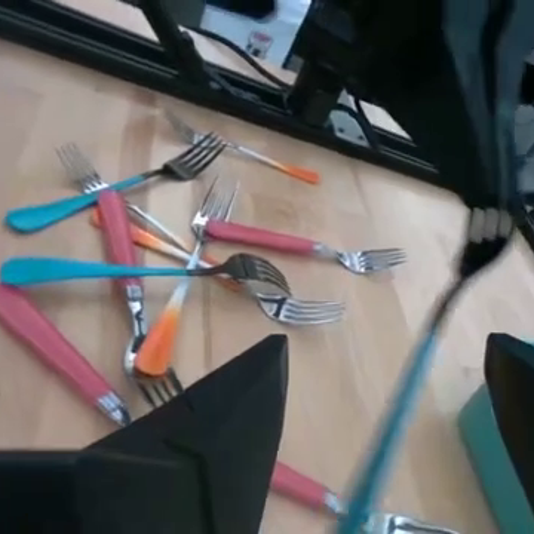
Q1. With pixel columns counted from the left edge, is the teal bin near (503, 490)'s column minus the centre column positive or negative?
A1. positive

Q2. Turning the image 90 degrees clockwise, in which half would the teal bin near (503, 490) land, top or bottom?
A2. bottom

